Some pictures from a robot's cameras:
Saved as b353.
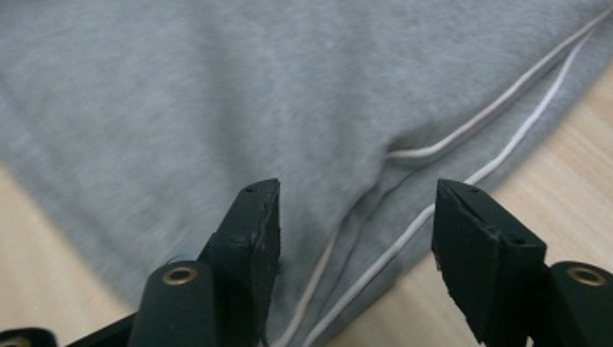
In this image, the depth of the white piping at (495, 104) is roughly 0.143 m.
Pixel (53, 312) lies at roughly 0.128 m from the camera.
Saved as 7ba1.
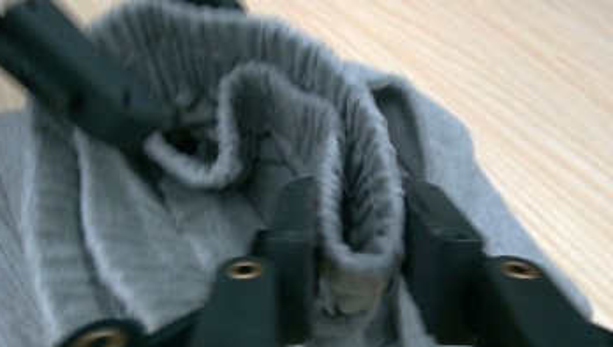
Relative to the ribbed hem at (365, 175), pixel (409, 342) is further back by 0.029 m.
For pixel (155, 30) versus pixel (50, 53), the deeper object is pixel (155, 30).
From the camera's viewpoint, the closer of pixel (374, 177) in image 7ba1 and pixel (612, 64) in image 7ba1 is pixel (374, 177) in image 7ba1.
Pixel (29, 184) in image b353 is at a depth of 0.152 m.
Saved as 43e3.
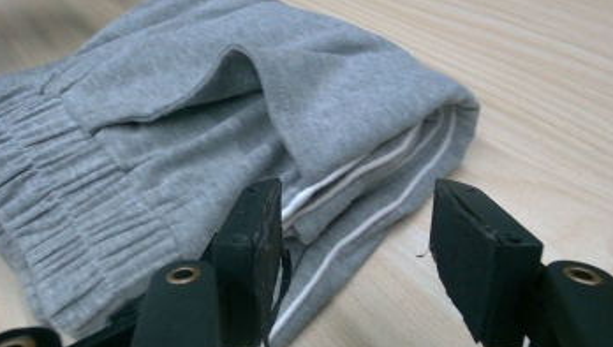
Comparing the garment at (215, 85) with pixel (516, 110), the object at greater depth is pixel (516, 110).
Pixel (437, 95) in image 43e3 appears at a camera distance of 0.152 m.
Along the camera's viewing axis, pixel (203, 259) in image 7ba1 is 0.143 m out.
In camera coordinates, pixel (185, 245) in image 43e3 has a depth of 0.133 m.
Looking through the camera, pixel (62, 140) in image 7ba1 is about 0.139 m away.
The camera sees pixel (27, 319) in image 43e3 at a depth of 0.159 m.
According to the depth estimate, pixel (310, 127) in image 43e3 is 0.147 m from the camera.
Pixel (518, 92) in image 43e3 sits 0.201 m from the camera.
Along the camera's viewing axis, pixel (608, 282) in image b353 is 0.060 m out.
